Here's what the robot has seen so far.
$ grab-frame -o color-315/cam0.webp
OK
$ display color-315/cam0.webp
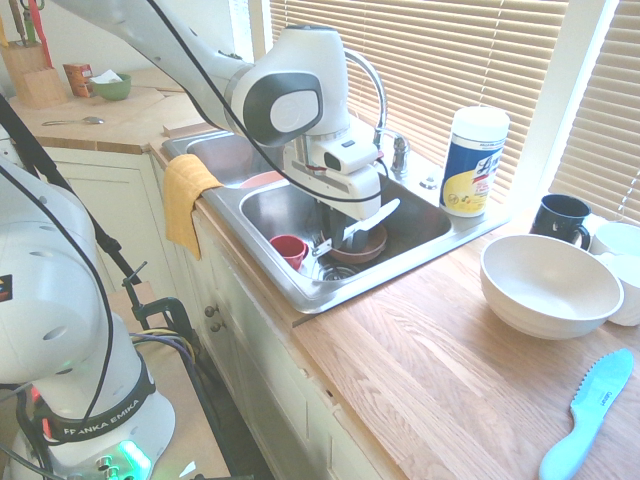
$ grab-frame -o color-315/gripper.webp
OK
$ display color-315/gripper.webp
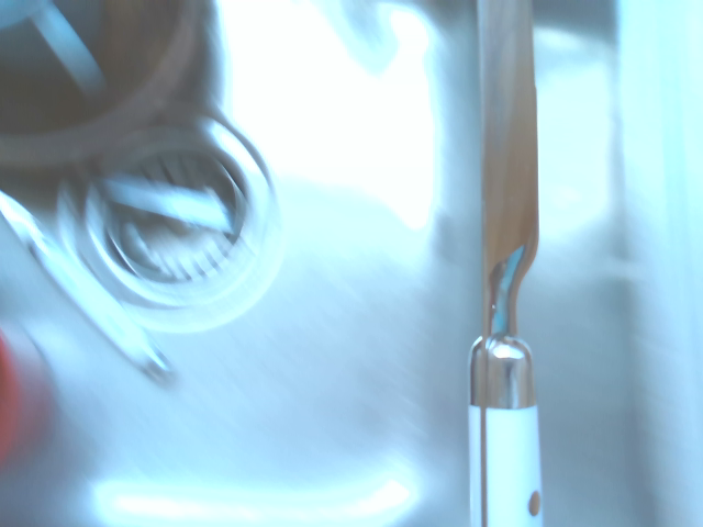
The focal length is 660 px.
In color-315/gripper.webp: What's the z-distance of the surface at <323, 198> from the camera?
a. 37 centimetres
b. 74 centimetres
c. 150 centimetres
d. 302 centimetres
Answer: a
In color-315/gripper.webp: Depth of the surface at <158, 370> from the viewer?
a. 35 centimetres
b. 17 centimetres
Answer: a
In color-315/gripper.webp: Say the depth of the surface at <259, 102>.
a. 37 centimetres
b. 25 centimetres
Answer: a
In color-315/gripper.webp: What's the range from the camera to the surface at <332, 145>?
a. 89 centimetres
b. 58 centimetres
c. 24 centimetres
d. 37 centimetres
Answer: d
